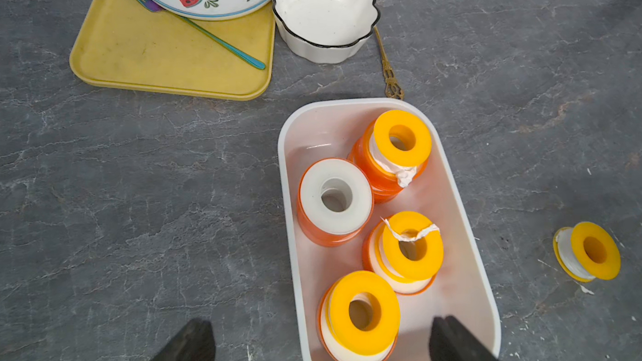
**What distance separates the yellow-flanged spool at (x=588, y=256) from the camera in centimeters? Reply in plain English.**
Depth: 34.7 centimetres.

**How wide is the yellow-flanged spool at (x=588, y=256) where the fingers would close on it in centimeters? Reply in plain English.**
Looks like 6.3 centimetres.

